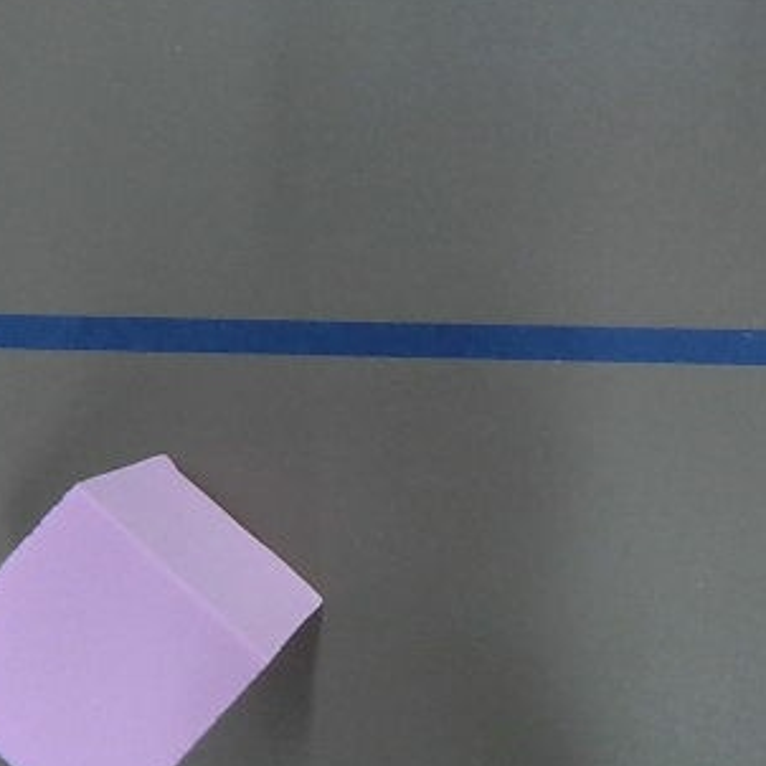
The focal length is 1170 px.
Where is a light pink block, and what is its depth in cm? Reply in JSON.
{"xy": [115, 648], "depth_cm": 26.7}
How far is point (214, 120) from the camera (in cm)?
34.3
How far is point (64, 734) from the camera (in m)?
0.267
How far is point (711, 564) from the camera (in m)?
0.341
